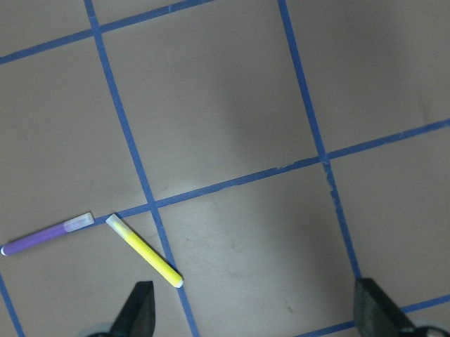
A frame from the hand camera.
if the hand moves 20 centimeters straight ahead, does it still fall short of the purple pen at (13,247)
yep

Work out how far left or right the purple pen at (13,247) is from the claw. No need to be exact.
left: 12 inches

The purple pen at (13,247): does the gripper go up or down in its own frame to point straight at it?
down

